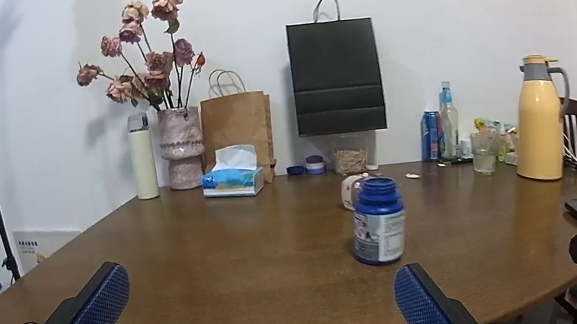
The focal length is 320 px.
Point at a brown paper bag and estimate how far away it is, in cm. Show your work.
Position in the image: (238, 119)
Edge pixels: (204, 142), (272, 135)
Span in the image = √((272 - 204)² + (142 - 135)²) = 68 px
Actual span ≈ 20.9 cm
Depth = focal length · actual span / span in the image = 320 · 20.9 / 68 = 98.4 cm
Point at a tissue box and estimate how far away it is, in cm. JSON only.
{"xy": [227, 181], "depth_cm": 75.6}
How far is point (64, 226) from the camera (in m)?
1.06
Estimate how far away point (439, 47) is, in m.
0.91
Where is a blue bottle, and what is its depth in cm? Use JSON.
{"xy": [380, 208], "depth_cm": 34.5}
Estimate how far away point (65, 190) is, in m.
1.03
